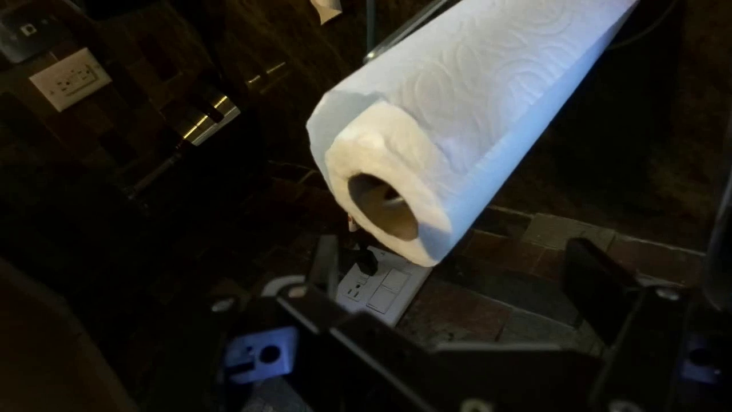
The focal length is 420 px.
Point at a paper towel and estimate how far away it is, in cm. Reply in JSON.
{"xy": [425, 127], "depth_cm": 15.8}
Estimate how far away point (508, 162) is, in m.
0.195
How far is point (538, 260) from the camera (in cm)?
53.6
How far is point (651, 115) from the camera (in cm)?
39.2
